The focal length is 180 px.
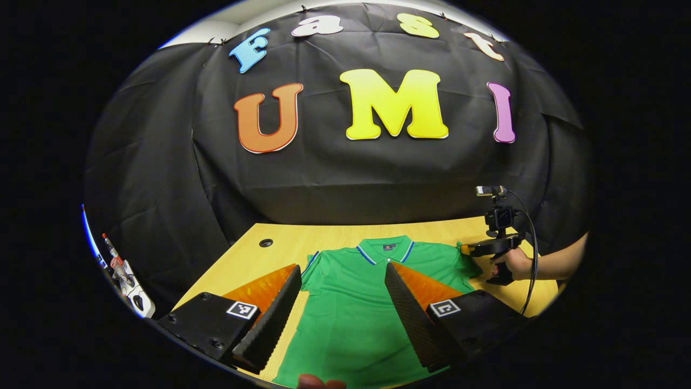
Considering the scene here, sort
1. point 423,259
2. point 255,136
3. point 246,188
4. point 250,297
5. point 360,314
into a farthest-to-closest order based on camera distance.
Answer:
point 246,188 > point 255,136 > point 423,259 > point 360,314 > point 250,297

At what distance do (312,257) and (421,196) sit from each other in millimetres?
416

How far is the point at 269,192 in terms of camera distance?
2.040ft

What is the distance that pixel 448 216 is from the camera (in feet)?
1.876

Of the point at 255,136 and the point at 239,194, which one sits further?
the point at 239,194

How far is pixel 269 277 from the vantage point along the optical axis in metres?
0.112

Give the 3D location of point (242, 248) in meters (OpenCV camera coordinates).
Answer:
(-0.353, 0.202, 0.502)

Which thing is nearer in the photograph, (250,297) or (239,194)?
(250,297)

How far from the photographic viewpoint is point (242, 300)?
2.94 inches

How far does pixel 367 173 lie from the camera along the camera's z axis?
546 mm

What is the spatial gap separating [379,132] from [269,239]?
55.1cm

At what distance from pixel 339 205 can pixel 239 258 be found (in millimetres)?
404

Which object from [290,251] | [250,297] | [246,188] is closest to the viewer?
[250,297]

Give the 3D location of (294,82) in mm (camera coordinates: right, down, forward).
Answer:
(-180, -473, 474)

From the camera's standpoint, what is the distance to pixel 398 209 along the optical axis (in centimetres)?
58.1

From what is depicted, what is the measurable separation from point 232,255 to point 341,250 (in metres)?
0.372

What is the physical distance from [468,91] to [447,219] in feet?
1.842

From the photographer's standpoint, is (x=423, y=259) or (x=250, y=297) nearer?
(x=250, y=297)

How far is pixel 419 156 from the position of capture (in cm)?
49.7

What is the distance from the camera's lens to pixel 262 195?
63.0cm

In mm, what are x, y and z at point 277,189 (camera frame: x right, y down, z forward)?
(-249, -33, 613)

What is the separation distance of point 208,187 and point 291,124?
1.607 feet

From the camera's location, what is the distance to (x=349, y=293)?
31.4 cm
